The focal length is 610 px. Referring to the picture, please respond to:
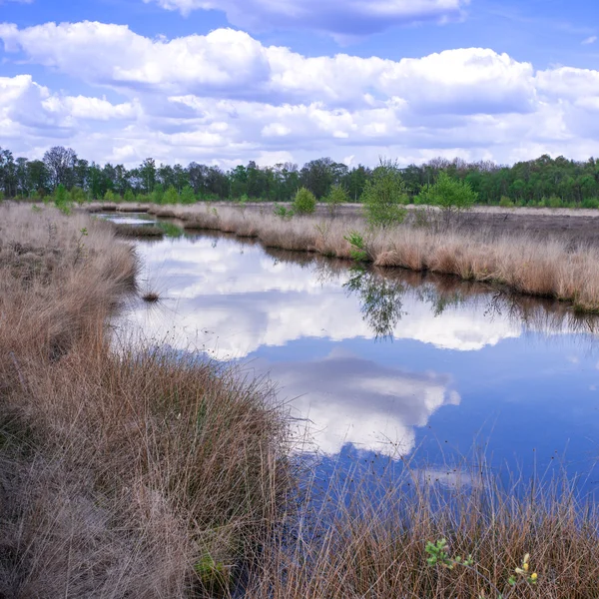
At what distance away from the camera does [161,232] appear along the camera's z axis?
27375 mm

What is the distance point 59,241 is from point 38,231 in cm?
139

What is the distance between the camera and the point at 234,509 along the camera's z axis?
12.1 feet

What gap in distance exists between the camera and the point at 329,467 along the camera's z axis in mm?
4648

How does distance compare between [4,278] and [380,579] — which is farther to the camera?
[4,278]

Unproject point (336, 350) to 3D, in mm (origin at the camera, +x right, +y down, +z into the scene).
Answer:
(529, 726, 8570)

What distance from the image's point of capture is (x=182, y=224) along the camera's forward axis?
35500 mm

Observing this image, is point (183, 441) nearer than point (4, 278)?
Yes

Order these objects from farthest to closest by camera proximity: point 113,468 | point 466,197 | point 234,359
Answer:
point 466,197 → point 234,359 → point 113,468

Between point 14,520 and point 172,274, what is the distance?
12.2 meters

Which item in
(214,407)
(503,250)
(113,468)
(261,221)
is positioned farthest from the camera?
(261,221)

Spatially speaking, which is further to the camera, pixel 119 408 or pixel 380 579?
pixel 119 408

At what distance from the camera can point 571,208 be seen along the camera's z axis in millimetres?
49219

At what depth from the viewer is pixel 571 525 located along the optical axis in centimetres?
288

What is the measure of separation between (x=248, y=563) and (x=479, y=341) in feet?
21.4

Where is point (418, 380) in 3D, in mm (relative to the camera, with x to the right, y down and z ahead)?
(1425, 972, 7246)

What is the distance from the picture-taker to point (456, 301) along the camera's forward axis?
12.2m

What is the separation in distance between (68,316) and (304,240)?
14.8 meters

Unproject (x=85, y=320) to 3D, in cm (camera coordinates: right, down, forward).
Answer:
(-259, 26, 734)

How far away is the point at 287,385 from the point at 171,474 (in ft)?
10.4

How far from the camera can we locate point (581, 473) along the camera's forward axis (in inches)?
184

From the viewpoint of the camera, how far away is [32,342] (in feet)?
18.7

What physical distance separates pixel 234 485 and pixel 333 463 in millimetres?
1200
